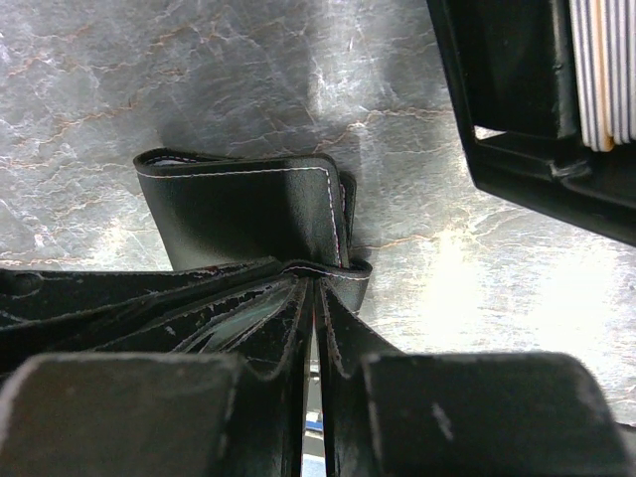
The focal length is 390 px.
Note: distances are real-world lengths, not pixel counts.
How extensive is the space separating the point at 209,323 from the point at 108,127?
8.7 cm

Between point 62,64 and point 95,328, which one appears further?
point 62,64

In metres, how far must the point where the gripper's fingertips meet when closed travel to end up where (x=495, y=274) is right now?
0.072

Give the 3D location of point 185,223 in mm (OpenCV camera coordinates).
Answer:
(-49, -6, 146)

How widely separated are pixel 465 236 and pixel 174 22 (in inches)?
4.64

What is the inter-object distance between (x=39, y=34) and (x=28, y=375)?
0.445 ft

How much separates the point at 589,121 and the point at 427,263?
96 millimetres

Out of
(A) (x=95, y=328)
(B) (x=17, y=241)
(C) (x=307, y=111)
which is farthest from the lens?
(B) (x=17, y=241)

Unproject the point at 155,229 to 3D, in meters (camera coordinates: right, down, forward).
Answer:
(-0.073, -0.005, 0.175)

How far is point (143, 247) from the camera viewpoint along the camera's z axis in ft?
0.609

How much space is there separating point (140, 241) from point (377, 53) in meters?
0.136

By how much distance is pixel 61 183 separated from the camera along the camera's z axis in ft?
0.552

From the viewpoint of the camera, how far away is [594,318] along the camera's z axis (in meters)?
0.154

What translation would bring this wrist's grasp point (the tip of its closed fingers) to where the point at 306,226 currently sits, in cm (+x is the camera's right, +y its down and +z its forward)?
(-0.1, -2.2, -1.4)

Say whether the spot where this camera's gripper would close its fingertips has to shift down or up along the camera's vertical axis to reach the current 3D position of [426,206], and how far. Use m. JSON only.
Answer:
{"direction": "up", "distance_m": 0.029}

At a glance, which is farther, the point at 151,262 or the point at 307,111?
the point at 151,262

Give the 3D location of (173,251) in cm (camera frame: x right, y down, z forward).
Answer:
(-6.0, 0.5, 16.2)

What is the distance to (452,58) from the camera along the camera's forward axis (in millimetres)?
74

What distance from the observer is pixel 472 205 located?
13.2cm

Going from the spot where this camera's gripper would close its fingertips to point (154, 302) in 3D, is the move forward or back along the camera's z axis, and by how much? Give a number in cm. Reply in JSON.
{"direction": "back", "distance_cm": 4.4}

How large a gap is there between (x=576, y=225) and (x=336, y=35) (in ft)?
0.251

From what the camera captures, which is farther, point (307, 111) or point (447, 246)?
point (447, 246)

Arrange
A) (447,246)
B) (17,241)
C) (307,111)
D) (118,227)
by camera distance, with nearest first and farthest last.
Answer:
(307,111) < (447,246) < (118,227) < (17,241)

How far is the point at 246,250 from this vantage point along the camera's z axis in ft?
0.488

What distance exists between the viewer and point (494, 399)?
32mm

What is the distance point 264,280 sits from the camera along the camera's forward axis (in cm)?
13.7

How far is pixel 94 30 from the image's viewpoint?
119 mm
